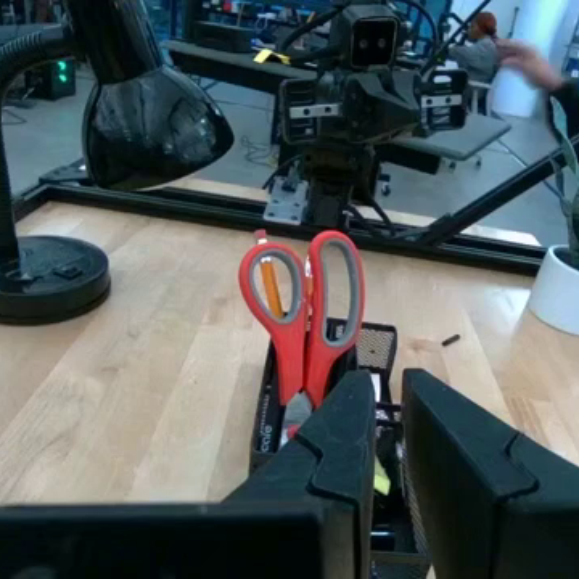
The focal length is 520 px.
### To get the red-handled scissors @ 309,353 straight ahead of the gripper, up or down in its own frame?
down

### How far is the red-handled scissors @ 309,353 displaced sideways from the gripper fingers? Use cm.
left: 2.5 centimeters

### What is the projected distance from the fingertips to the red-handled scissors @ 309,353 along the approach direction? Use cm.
17.3 centimeters

